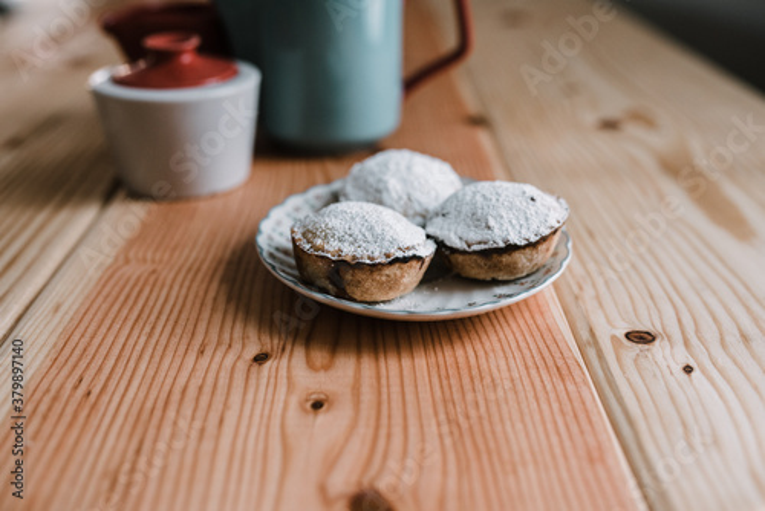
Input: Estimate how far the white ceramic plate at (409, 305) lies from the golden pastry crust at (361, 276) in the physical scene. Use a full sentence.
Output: In the real scene, the golden pastry crust at (361, 276) and the white ceramic plate at (409, 305) are separated by 3.3 centimeters, point to point.
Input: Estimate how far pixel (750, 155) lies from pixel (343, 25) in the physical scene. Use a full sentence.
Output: In the real scene, pixel (343, 25) and pixel (750, 155) are separated by 30.5 centimeters, point to point.
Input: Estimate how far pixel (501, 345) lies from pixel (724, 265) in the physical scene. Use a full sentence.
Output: In the real scene, pixel (724, 265) and pixel (501, 345) are separated by 16.0 centimeters, point to point.
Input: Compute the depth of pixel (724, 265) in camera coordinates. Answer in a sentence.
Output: The distance between the camera and pixel (724, 265) comes out to 60.7 centimeters.
